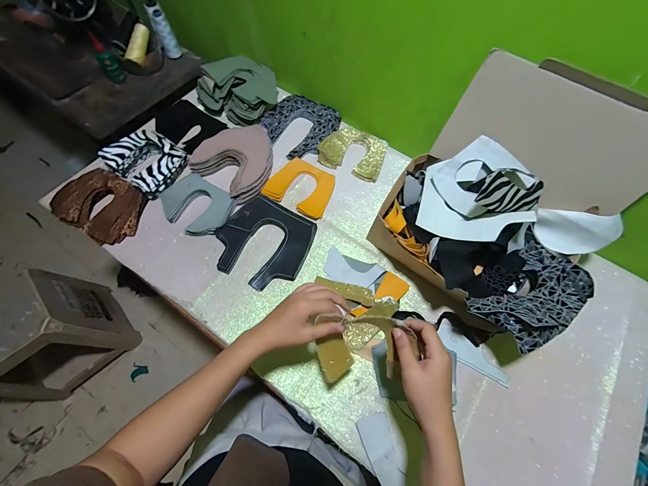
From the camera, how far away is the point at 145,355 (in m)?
1.140

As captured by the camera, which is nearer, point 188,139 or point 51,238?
point 188,139

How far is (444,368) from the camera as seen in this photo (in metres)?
0.314

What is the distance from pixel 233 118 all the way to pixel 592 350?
0.908 metres

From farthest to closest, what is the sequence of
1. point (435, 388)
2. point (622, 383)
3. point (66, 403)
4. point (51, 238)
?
1. point (51, 238)
2. point (66, 403)
3. point (622, 383)
4. point (435, 388)

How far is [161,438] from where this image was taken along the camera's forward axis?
300 mm

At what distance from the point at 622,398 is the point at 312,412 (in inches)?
20.78

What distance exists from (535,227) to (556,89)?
0.729 ft

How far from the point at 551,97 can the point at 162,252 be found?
0.755 meters

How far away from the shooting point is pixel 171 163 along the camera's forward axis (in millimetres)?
617

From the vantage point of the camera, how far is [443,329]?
0.521 meters

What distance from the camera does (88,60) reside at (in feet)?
2.506

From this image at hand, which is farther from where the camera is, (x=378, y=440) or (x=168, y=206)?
(x=168, y=206)

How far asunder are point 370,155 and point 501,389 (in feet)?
1.831

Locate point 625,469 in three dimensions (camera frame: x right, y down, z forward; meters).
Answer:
(0.469, 0.353, 0.431)

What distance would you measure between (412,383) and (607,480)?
406 millimetres

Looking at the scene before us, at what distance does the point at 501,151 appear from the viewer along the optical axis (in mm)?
494

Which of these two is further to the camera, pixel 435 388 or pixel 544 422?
pixel 544 422

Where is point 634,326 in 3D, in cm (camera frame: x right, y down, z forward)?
(58.7, 15.8, 52.3)

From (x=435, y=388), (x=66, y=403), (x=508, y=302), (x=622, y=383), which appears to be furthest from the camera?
(x=66, y=403)

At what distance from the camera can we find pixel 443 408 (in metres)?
0.305

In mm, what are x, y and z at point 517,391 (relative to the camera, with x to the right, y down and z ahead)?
(339, 260, 485)

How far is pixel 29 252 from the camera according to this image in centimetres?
129.4
